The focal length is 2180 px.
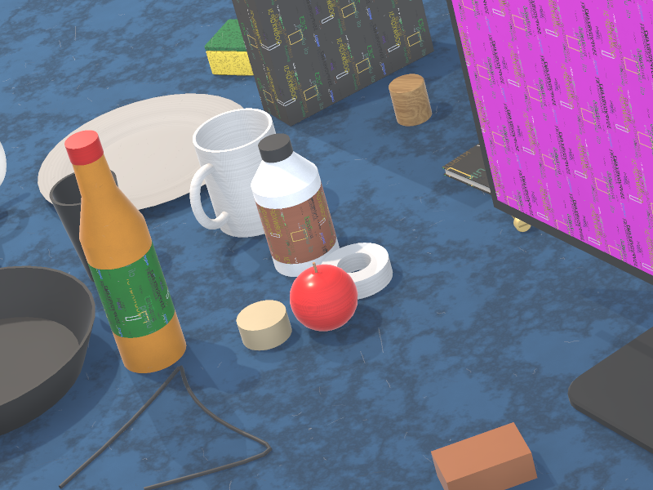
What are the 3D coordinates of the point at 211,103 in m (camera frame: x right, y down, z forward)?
(-0.123, -0.152, 2.349)

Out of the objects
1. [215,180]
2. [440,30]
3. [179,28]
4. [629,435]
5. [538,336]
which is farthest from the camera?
[179,28]

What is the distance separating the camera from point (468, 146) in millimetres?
2171

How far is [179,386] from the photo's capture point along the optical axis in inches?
76.45

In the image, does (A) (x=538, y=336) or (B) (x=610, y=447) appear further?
(A) (x=538, y=336)

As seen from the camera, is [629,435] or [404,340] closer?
[629,435]

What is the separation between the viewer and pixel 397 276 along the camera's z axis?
200.7 cm

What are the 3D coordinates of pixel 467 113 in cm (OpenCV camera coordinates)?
(14.4, -13.5, 222.8)

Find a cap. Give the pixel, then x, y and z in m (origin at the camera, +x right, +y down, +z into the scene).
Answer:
(264, 325), at (-0.056, 0.072, 1.950)

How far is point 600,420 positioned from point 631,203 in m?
0.179

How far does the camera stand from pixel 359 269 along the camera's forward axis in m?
2.030

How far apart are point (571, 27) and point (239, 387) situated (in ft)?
1.547

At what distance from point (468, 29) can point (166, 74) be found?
2.423 ft

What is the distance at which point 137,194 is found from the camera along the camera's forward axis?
2.237 m

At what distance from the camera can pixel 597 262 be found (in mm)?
1949

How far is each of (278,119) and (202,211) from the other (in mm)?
254

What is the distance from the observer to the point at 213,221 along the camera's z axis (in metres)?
2.104

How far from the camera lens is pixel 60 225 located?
2.232m
